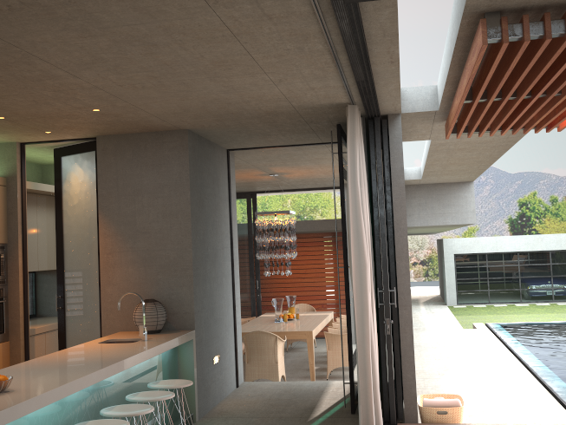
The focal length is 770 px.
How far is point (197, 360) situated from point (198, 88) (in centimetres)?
309

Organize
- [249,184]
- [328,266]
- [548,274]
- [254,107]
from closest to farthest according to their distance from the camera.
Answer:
[254,107]
[249,184]
[328,266]
[548,274]

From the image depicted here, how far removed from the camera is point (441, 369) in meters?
12.2

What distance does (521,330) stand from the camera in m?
16.9

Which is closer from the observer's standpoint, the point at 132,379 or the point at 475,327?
the point at 132,379

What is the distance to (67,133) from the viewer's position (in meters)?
7.72

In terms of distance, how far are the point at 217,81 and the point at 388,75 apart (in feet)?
4.23

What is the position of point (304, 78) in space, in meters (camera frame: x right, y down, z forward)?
(0.16, -1.00, 5.73)

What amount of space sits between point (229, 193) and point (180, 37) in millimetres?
5153

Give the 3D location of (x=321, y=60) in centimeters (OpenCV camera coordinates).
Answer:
(26, -103, 519)

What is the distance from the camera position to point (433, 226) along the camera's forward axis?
18463mm

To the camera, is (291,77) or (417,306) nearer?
(291,77)

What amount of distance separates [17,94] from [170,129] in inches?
87.8

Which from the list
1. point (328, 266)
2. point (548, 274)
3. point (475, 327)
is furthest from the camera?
point (548, 274)

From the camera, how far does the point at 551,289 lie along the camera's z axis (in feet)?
104

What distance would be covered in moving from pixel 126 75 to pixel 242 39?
3.83ft

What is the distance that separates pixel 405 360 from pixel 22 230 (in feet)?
13.9

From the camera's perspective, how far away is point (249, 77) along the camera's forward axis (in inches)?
221

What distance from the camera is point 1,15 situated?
3.87 m

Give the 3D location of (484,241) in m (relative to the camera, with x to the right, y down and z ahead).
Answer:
(8.32, 1.19, 32.04)

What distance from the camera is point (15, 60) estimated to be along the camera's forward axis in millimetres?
4772

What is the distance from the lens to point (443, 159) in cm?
1195

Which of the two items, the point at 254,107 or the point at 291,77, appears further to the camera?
the point at 254,107
